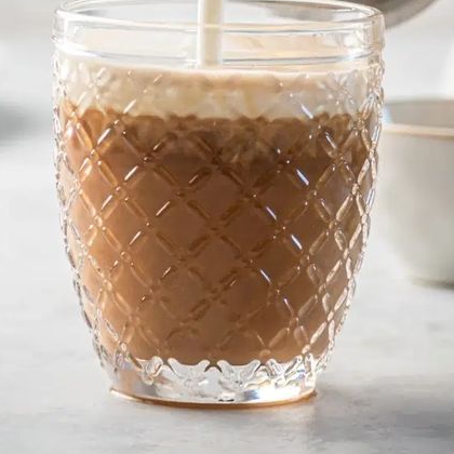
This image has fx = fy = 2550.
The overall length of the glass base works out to 5 centimetres.
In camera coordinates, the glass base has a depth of 63 centimetres.
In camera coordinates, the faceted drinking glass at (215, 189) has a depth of 62 centimetres.
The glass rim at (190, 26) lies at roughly 63 centimetres from the camera.
